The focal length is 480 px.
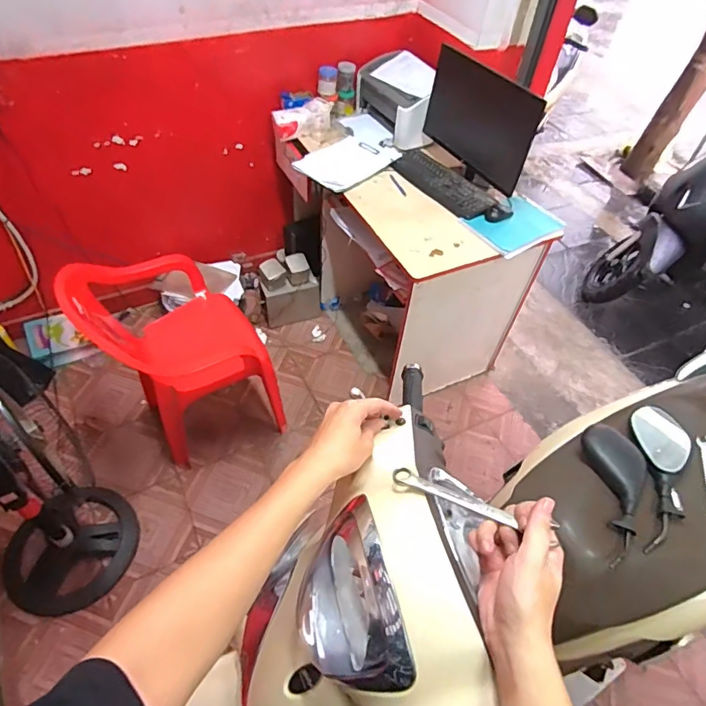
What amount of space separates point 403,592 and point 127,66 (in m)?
1.67

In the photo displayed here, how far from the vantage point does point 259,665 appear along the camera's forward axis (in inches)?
24.65

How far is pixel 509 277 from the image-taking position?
155.2 centimetres

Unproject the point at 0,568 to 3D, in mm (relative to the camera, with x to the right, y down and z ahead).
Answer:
(-1068, 653, 1446)

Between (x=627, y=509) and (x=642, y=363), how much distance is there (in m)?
1.83

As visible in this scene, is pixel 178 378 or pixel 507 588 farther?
pixel 178 378

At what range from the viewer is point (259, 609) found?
68.4 centimetres

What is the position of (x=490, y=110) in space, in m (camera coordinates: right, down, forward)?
(0.420, -0.742, 1.460)

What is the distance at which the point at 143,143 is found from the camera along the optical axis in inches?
66.14

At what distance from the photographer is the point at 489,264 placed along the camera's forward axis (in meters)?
1.46

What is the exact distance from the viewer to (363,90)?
181.7 cm

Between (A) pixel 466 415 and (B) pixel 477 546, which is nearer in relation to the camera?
(B) pixel 477 546

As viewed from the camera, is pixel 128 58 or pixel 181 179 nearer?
pixel 128 58

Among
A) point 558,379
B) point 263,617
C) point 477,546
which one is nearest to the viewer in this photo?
point 477,546

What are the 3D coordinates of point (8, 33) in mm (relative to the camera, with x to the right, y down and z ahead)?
(-924, -858, 1282)

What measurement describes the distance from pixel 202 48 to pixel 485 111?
0.92 meters

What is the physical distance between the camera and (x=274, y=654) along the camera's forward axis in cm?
61.3

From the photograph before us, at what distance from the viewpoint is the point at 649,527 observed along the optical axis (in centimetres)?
79.9

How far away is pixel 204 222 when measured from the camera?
2.03 m

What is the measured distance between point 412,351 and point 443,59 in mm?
943

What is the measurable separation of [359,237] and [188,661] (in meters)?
1.44

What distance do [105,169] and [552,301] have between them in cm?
202.8

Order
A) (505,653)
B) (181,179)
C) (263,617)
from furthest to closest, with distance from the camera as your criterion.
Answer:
(181,179) → (263,617) → (505,653)
